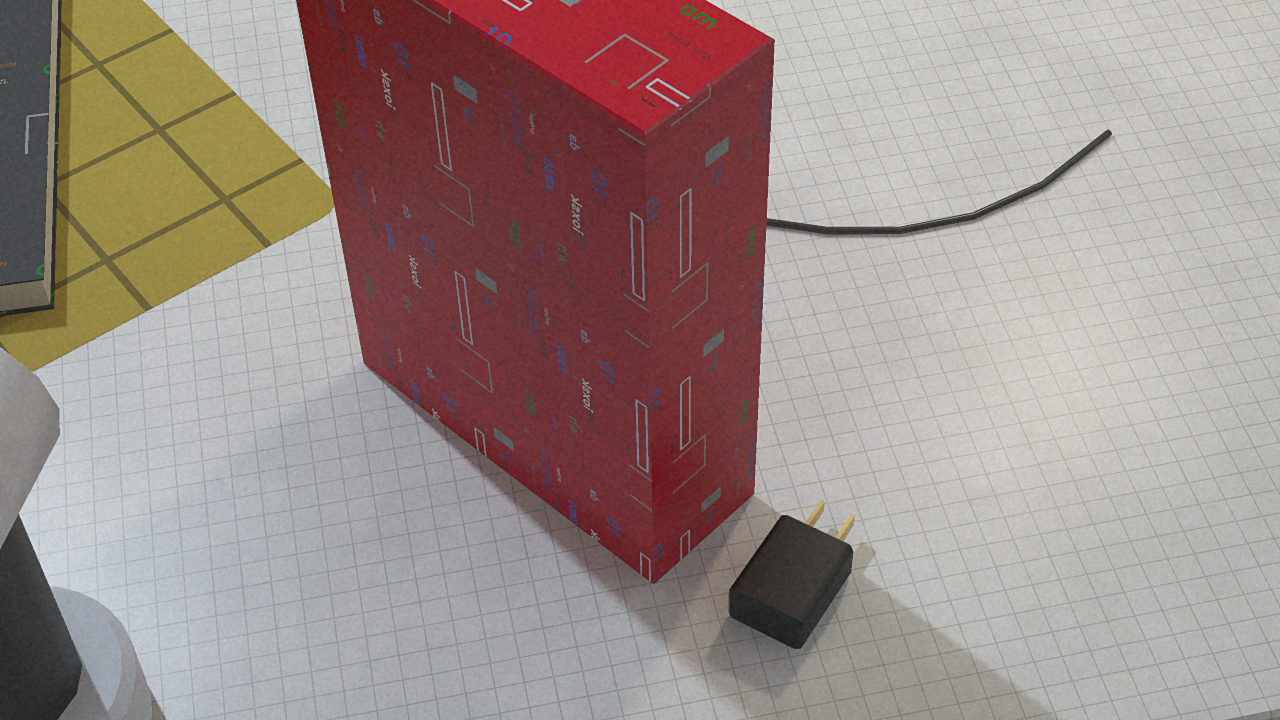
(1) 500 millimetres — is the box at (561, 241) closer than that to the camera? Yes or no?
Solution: No.
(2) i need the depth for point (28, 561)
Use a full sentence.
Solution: Measured from the camera, point (28, 561) is 617 millimetres away.
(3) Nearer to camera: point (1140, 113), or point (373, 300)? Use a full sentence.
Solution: Of point (373, 300) and point (1140, 113), the one nearer the lens is point (373, 300).
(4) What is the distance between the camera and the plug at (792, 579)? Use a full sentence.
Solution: The photo places the plug at (792, 579) at a depth of 712 millimetres.
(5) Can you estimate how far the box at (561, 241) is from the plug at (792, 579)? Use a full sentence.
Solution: As the crow flies, the plug at (792, 579) to the box at (561, 241) is 162 millimetres.
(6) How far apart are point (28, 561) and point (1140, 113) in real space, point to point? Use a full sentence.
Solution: Measured in 3D, the distance from point (28, 561) to point (1140, 113) is 532 millimetres.
